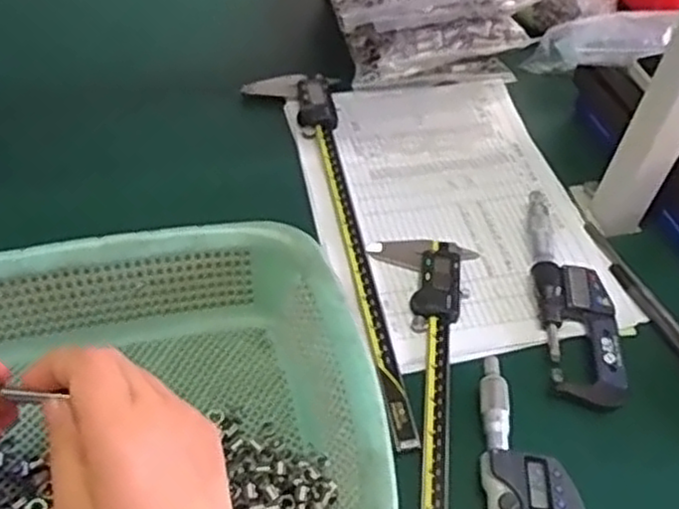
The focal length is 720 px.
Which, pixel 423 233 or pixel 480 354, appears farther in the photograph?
pixel 423 233

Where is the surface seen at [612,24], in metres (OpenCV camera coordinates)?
(0.227, -0.191, 0.611)

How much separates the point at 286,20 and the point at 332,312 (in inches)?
19.89

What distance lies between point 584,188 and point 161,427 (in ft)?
1.473

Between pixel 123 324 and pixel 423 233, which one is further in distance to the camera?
pixel 423 233

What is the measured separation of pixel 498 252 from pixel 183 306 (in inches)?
9.73

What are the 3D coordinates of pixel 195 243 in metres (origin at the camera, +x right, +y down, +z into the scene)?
(-0.089, -0.007, 0.449)

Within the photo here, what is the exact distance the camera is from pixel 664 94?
49.8cm

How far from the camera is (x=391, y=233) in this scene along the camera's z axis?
1.888 feet

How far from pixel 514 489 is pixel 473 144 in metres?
0.332

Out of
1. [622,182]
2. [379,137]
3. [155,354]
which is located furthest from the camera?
[379,137]

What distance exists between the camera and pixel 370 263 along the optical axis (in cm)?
55.4

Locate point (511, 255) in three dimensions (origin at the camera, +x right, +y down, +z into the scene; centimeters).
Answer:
(13.4, 0.1, 56.6)

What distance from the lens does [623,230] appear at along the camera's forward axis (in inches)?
23.18

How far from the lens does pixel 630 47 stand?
605 mm

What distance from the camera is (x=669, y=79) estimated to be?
49.0cm

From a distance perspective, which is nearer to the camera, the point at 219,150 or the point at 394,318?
the point at 394,318

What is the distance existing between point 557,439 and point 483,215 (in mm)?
185

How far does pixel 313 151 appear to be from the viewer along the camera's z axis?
0.632 metres

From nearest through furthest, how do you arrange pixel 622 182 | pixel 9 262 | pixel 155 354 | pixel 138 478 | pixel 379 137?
pixel 138 478 → pixel 9 262 → pixel 155 354 → pixel 622 182 → pixel 379 137

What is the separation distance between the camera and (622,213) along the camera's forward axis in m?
0.574

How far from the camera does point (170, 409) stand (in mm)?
322

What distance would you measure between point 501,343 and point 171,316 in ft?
0.762
